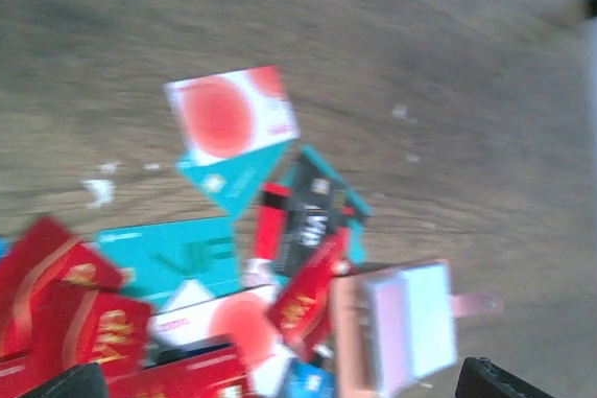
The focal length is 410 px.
If you use the holder located at [401, 333] as a reference, is the cards located at [182, 391] on the left or the right in the photo?
left
In this wrist-camera image, is the cards located at [182, 391] farther from the camera than the holder located at [401, 333] or closer to it?
closer
